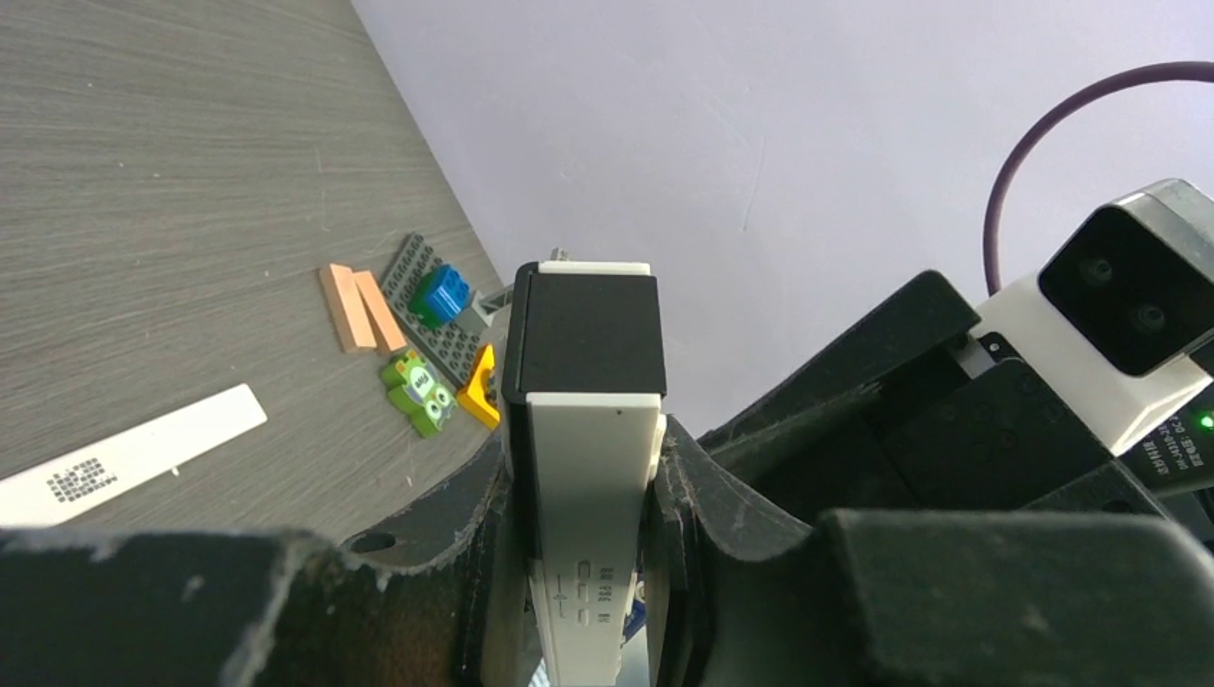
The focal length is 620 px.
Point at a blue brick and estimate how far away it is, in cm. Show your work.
Position in the image: (445, 294)
Opposite edges: (419, 318), (462, 275)
Size in the image = √((462 − 419)² + (318 − 275)²) = 61 px
Real size ≈ 6.0 cm
Distance = focal length × real size / size in the image = 620 × 6.0 / 61 = 61.0 cm
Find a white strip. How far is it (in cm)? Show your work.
Position in the image: (130, 458)
Opposite edges: (119, 434), (139, 484)
Size in the image = √((139 − 119)² + (484 − 434)²) = 54 px
Real size ≈ 2.8 cm
Distance = focal length × real size / size in the image = 620 × 2.8 / 54 = 32.1 cm
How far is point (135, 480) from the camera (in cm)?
31.7
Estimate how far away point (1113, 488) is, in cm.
16.0
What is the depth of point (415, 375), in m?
0.54
